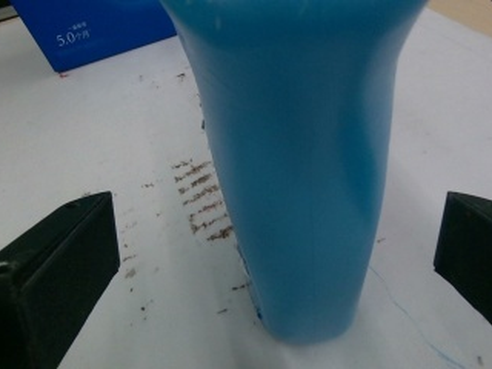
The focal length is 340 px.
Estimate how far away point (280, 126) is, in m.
0.070
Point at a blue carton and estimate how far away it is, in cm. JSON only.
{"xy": [85, 31], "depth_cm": 32.9}
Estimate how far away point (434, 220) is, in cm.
17.6
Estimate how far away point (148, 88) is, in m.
0.302
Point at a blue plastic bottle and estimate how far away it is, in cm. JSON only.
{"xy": [269, 139], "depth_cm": 7.2}
